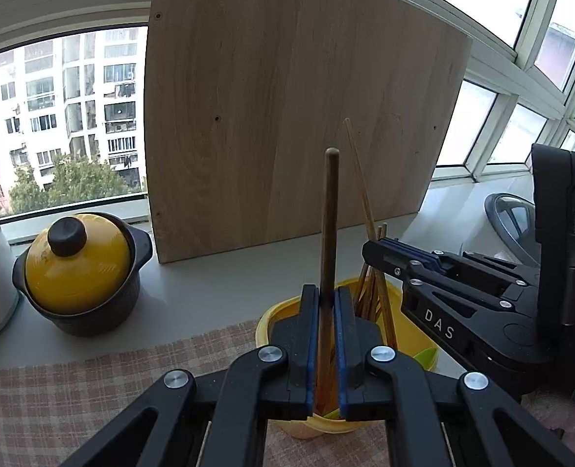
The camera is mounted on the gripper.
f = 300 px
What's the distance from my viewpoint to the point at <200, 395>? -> roughly 7.0 centimeters
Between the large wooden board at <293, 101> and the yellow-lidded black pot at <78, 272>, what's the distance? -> roughly 33.3 centimeters
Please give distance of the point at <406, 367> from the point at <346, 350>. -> roughly 1.9 centimeters
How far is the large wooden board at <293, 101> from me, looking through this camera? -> roughly 36.6 centimeters
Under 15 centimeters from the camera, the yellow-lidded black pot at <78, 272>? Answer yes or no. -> no
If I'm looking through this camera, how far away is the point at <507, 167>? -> roughly 106.3 centimeters
